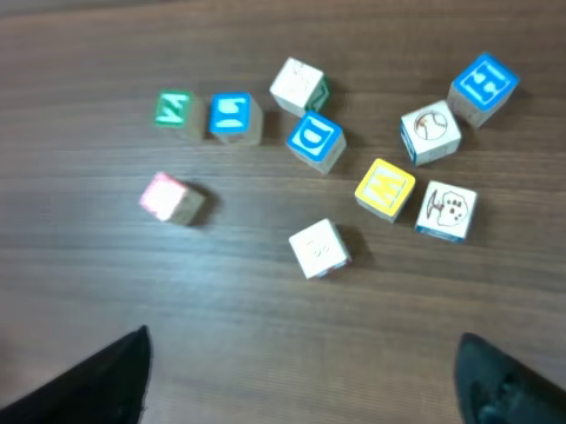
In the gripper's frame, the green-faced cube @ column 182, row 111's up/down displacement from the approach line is 1.8 centimetres up.
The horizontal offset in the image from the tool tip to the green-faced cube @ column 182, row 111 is 9.6 centimetres to the left.
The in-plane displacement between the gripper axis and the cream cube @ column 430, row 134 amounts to 8.3 centimetres to the right and 1.2 centimetres up.
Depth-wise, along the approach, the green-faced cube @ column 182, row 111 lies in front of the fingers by 23.3 centimetres.
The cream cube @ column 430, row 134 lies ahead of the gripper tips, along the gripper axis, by 17.9 centimetres.
